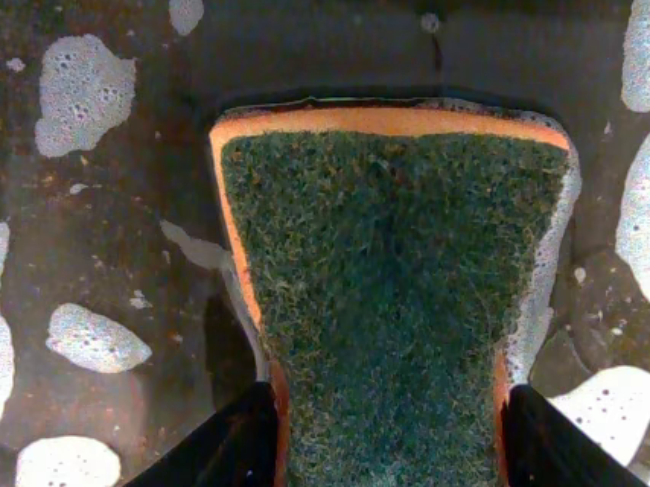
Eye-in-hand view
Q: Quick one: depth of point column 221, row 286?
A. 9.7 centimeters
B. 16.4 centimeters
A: A.
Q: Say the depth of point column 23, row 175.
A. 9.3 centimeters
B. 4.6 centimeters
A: A.
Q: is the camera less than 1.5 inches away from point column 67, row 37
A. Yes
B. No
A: B.
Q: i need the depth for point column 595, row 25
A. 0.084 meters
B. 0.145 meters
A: A.
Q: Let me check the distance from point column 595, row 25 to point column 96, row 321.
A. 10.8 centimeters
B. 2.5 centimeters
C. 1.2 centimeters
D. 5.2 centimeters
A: A.
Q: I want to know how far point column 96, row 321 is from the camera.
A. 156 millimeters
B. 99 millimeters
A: B.
